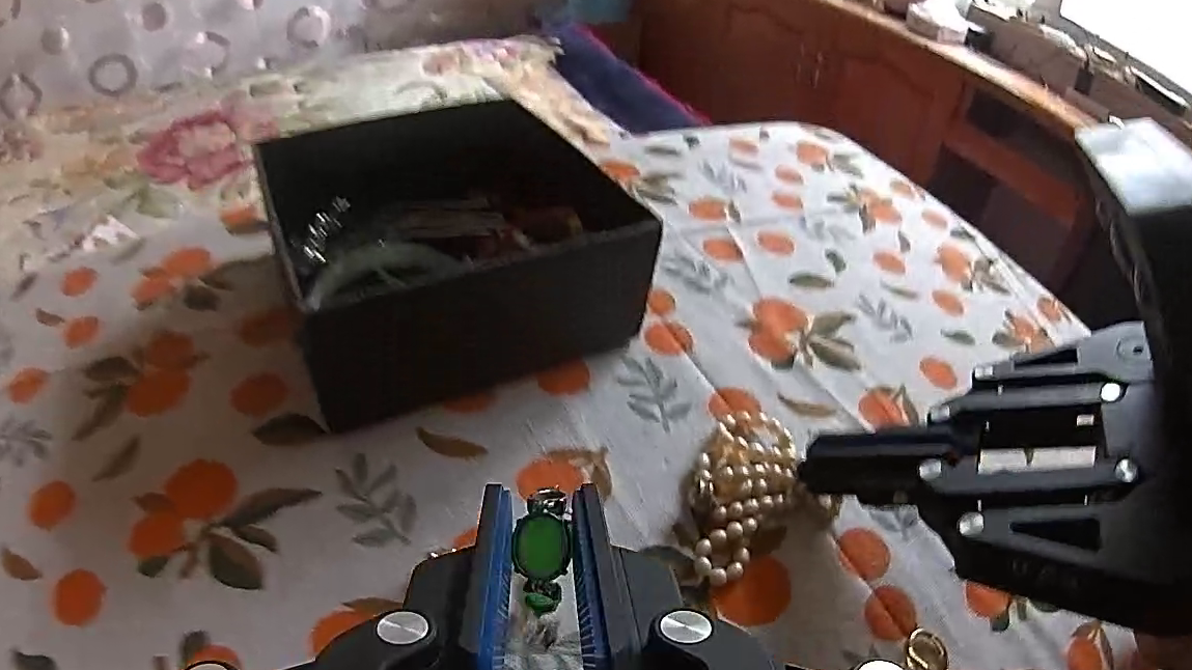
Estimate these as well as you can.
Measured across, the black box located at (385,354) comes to fourteen centimetres.
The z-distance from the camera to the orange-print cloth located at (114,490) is eighteen centimetres.
